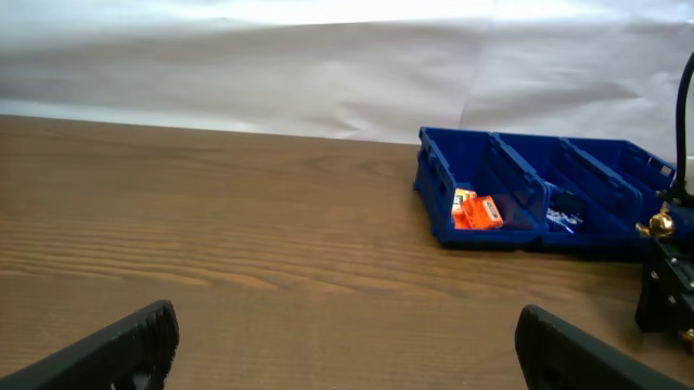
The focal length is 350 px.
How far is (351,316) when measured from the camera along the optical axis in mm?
303

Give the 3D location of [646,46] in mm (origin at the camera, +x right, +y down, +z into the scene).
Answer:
(465, -227, 527)

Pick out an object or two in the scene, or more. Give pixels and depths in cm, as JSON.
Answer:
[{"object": "orange candies", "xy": [476, 211], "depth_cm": 39.1}, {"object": "tray", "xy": [542, 163], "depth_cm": 49.6}]

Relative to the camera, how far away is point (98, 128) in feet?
1.931

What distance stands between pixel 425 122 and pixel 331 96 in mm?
166

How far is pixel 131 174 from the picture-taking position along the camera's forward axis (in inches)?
18.59

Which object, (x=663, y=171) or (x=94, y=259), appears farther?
(x=663, y=171)

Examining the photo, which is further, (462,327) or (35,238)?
(35,238)

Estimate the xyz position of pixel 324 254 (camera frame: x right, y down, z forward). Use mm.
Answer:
(-15, 61, 369)

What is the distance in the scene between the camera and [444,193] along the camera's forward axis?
0.385 metres

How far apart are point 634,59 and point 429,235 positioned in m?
0.455

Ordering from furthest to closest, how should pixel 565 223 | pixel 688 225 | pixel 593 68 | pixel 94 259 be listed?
pixel 593 68, pixel 565 223, pixel 94 259, pixel 688 225

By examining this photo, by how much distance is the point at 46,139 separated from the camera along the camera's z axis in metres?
0.542

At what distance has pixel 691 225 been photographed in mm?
271

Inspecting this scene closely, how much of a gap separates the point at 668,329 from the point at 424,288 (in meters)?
0.204

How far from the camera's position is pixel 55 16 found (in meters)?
0.537

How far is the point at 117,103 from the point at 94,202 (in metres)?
0.267

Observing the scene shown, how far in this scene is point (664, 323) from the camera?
0.294 metres
